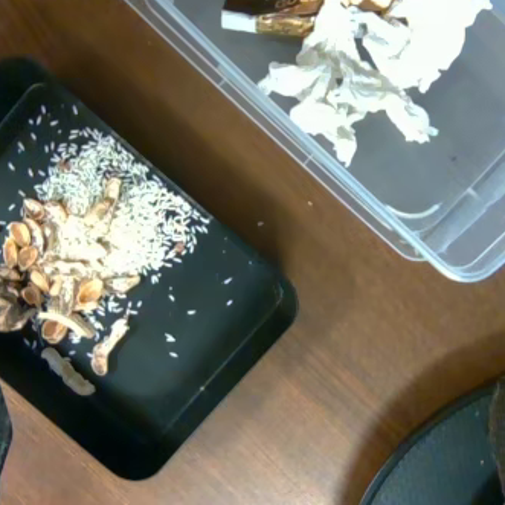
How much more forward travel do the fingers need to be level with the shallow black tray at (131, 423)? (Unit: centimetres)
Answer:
20.8cm.
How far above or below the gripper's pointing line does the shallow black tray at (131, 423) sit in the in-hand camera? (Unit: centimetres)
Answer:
23.0cm down.
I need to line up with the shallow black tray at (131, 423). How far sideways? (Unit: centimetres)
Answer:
9.5cm left.
